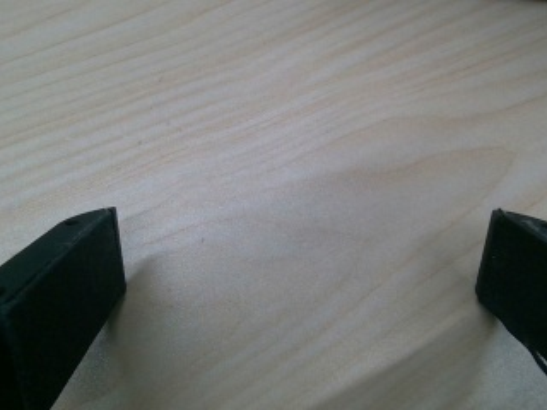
Question: Checking: how far is pixel (161, 113) from my camera right now, in mm?
Answer: about 124 mm

Question: Tell me the distance from the viewpoint to pixel (527, 306). Use mm.
Answer: about 74 mm

Question: Estimate the camera's range to pixel (397, 318). Use mm.
Answer: about 97 mm

Question: what's the gap in depth from pixel (188, 277) to pixel (188, 120)
Use mm.
Answer: about 22 mm

Question: distance camera pixel (84, 337)
Use mm.
Answer: about 73 mm

Question: Estimate depth: pixel (35, 183). Use mm.
Answer: about 113 mm

Question: how far away is pixel (188, 120) from pixel (84, 337)
Use mm.
Answer: about 75 mm

